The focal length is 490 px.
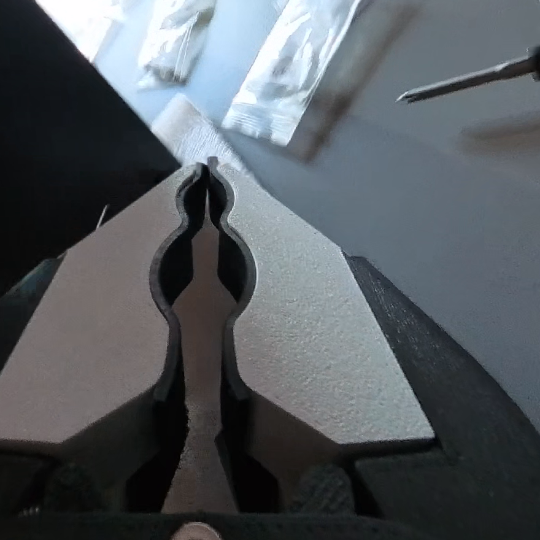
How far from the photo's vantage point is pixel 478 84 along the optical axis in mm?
131

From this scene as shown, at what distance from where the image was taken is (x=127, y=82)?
0.24 metres

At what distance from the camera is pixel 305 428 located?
0.07 metres

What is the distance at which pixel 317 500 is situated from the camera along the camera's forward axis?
6.3cm

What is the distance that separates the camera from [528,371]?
0.385 feet

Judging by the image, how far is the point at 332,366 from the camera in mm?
78

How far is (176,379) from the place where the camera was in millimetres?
77
